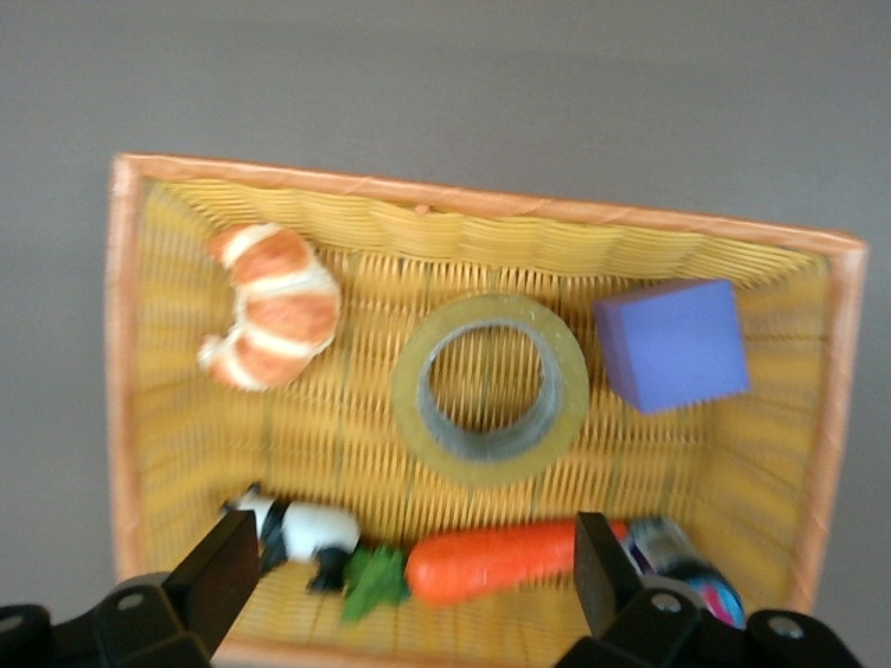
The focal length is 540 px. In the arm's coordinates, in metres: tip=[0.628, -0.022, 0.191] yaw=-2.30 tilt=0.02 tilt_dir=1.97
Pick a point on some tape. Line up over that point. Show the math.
Tape: pixel (414, 405)
Spot straight below the gripper: (436, 409)
Error right in the image ≈ -0.012 m
Error up in the image ≈ 0.008 m
Image right, in the arm's axes = (cos(yaw), sin(yaw)) = (cos(-2.30), sin(-2.30)) = (-0.666, -0.746)
Image up, in the arm's axes = (-sin(yaw), cos(yaw)) = (0.746, -0.666)
Move = error right * image right + error up * image up = -0.012 * (-0.666, -0.746) + 0.008 * (0.746, -0.666) = (0.014, 0.004) m
Goal = tip + move = (0.628, -0.022) + (0.014, 0.004) = (0.642, -0.018) m
Length of the move = sqrt(0.014^2 + 0.004^2) = 0.015 m
Lined up before moving (within 0.02 m)? 0.015 < 0.02, so yes
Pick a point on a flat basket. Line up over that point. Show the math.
Flat basket: pixel (487, 203)
Spot straight below the gripper: (436, 409)
Error right in the image ≈ 0.030 m
Error up in the image ≈ 0.119 m
Image right, in the arm's axes = (cos(yaw), sin(yaw)) = (cos(-2.30), sin(-2.30)) = (-0.666, -0.746)
Image up, in the arm's axes = (-sin(yaw), cos(yaw)) = (0.746, -0.666)
Move = error right * image right + error up * image up = 0.030 * (-0.666, -0.746) + 0.119 * (0.746, -0.666) = (0.069, -0.102) m
Goal = tip + move = (0.628, -0.022) + (0.069, -0.102) = (0.697, -0.124) m
Length of the move = sqrt(0.069^2 + (-0.102)^2) = 0.123 m
Lined up before moving (within 0.02 m)? 0.123 >= 0.02, so no
